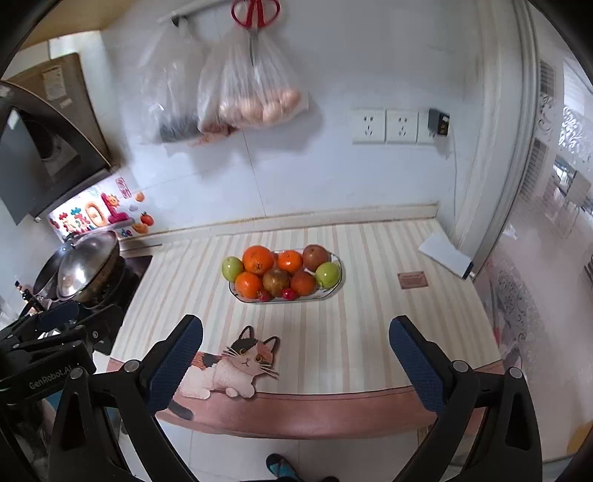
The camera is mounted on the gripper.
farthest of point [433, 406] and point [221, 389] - point [221, 389]
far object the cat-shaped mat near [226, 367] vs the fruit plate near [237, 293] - the fruit plate
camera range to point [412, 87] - 38.8 cm
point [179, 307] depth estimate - 55.1 cm
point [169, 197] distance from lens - 64.4 cm
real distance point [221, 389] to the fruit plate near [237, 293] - 22.9 cm
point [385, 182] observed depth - 59.5 cm
